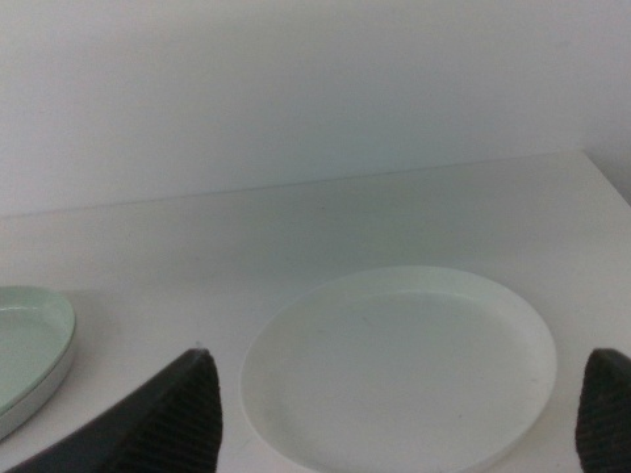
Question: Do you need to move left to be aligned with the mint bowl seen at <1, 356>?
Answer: yes

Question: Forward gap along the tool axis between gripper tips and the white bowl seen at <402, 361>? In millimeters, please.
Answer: about 220 millimeters

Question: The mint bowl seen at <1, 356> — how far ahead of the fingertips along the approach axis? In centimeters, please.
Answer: about 27.0 centimeters

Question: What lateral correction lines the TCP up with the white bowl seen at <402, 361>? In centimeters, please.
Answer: right by 1.4 centimeters

